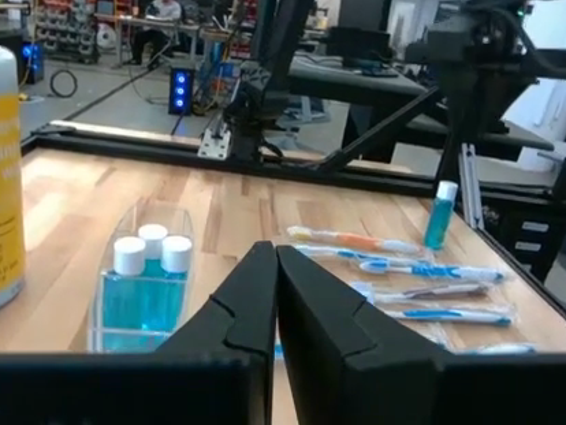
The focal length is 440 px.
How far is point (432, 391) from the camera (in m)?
0.037
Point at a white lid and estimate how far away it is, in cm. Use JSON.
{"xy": [129, 248], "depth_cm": 31.1}
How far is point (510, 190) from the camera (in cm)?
73.3
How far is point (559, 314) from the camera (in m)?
0.418
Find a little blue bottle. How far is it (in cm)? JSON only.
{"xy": [445, 200], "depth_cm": 52.0}
